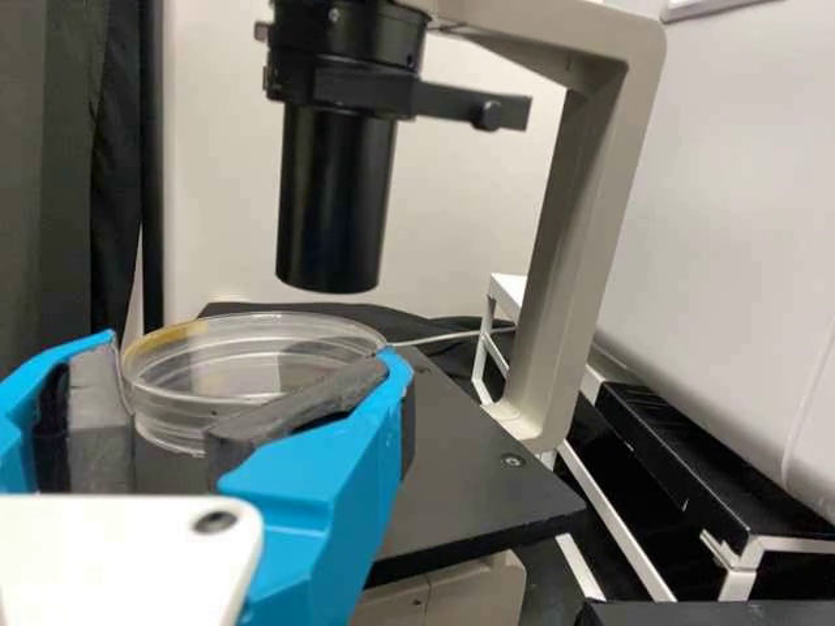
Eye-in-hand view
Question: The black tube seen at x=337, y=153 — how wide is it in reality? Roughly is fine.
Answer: Approximately 4 cm

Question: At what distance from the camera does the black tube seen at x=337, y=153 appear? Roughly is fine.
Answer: Approximately 22 cm

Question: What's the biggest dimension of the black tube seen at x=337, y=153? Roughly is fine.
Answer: Approximately 7 cm

